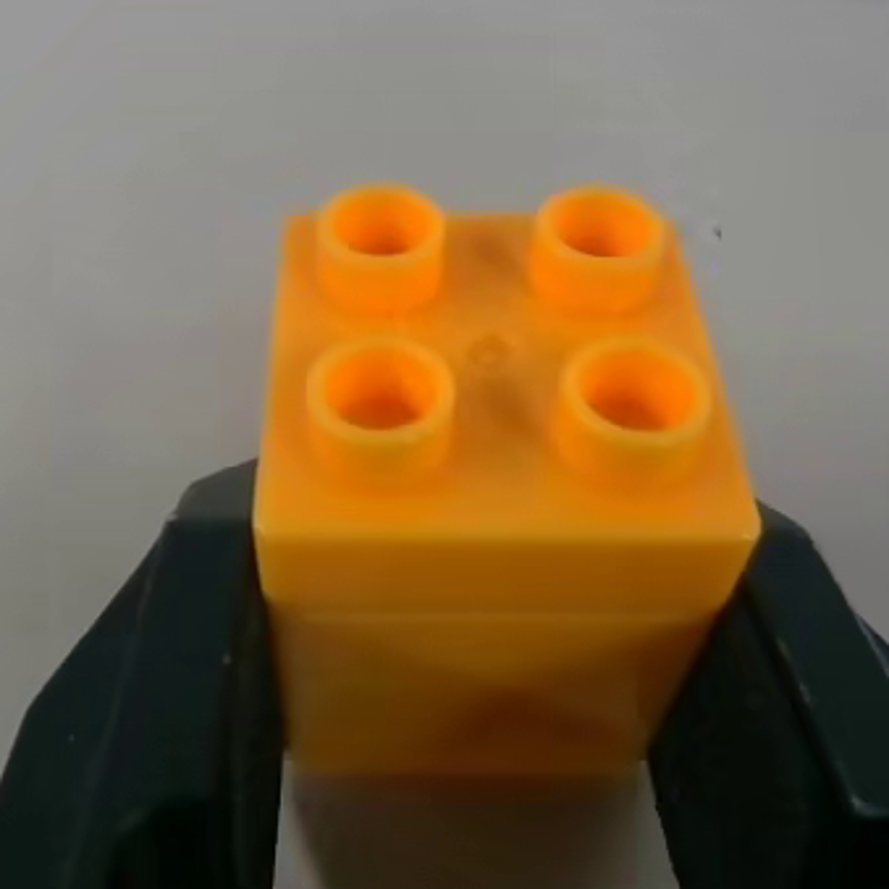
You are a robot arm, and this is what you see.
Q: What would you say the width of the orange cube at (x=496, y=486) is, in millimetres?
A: roughly 32 millimetres
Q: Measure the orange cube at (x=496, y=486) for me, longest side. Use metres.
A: roughly 0.05 metres
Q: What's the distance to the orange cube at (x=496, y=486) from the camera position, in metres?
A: roughly 0.07 metres
